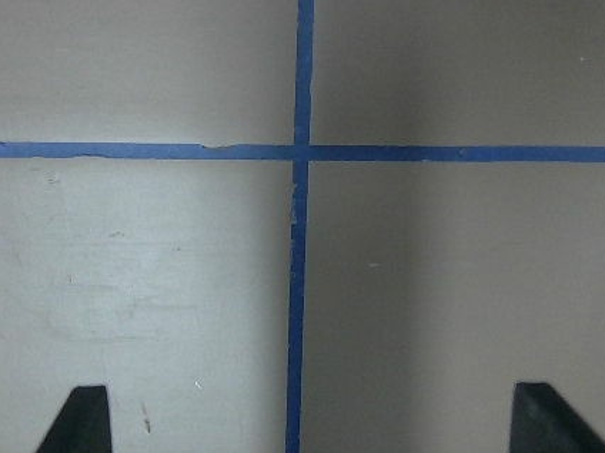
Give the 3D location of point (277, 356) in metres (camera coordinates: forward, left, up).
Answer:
(0.452, 0.017, -0.089)

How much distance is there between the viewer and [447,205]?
43.5 centimetres

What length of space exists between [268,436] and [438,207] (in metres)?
0.197

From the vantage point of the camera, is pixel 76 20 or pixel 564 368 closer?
pixel 76 20

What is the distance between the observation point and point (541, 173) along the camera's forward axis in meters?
0.433

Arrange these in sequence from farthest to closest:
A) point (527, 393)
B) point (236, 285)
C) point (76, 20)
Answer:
point (236, 285) > point (76, 20) > point (527, 393)

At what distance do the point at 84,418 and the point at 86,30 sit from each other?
1.066 ft

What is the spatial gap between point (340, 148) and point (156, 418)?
0.224 meters

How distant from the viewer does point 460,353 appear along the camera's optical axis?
1.506ft

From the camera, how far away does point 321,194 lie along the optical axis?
1.403 ft

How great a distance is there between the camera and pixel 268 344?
0.449 meters

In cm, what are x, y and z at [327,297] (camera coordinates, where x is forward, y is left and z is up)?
(44.4, -1.6, -4.7)

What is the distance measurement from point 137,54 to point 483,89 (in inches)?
8.34

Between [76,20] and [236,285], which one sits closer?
[76,20]

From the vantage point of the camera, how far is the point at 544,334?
459 millimetres

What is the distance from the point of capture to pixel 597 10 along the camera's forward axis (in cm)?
41.2

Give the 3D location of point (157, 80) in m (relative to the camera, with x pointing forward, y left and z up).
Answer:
(0.405, 0.089, 0.089)

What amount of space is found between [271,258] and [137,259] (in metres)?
0.088

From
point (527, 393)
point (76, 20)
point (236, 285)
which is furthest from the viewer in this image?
point (236, 285)

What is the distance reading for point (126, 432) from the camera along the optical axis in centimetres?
45.9

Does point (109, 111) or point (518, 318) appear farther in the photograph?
point (518, 318)

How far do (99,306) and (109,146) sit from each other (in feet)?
0.354

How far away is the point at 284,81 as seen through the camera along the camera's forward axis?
0.410 m
